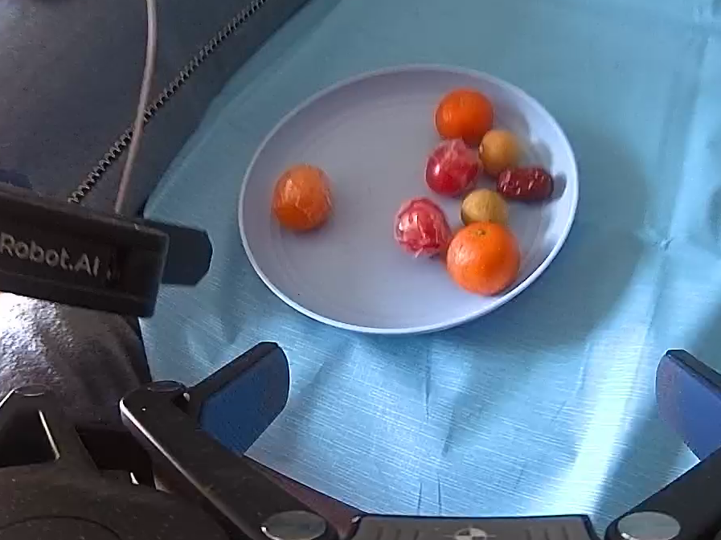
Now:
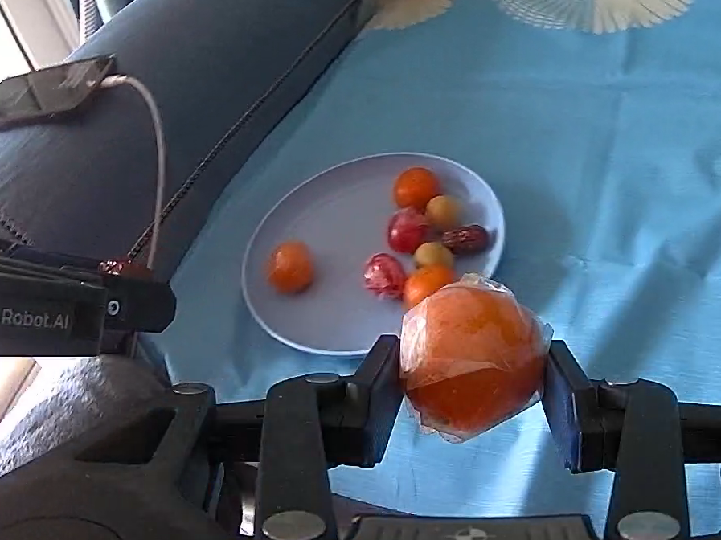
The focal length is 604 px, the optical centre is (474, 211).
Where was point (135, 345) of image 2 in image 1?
hidden
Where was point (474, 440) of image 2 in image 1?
[520, 457]
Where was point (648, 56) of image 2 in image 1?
out of view
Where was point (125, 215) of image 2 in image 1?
[100, 115]
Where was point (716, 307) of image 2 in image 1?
out of view
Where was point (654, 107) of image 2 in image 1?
out of view
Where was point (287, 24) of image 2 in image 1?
out of view
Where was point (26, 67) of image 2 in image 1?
out of view
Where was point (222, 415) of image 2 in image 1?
on the gripper
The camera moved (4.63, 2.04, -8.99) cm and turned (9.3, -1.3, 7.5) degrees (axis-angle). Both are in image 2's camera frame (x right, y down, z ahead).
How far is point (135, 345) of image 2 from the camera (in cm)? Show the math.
Same point in image 1: hidden, so can't triangulate
Depth by eye ≈ 42.2 cm
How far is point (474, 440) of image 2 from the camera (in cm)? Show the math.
Same point in image 1: (520, 457)
Lens distortion: too large to triangulate
Depth by eye ≈ 33.9 cm
